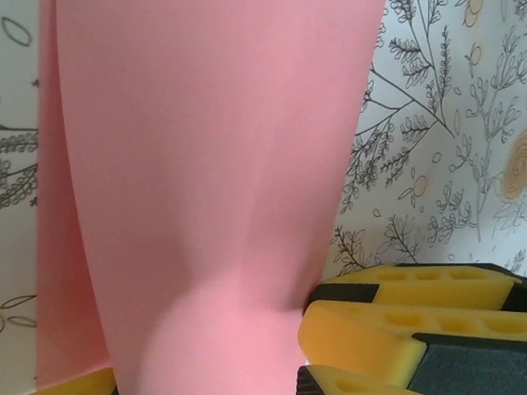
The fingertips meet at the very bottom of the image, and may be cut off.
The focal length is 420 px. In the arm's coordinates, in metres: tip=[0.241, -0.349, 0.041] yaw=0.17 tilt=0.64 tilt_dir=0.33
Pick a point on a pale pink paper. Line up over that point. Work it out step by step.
Pale pink paper: pixel (212, 87)
Spot straight below the gripper: (168, 337)
Gap right in the image: about 0.017 m
Gap up in the image: about 0.063 m
Image right, in the arm's axes = (cos(yaw), sin(yaw)) = (cos(0.17), sin(0.17)) = (0.986, 0.169)
Image up, in the arm's axes = (-sin(yaw), cos(yaw)) = (-0.169, 0.986)
Move = gap right * image right + gap up * image up = 0.017 * (0.986, 0.169) + 0.063 * (-0.169, 0.986) = (0.006, 0.065) m
Goal = tip + move = (0.241, -0.349) + (0.006, 0.065) = (0.247, -0.284) m
Distance to move = sqrt(0.006^2 + 0.065^2) = 0.065 m
Lined up already (within 0.02 m)? 0.065 >= 0.02, so no
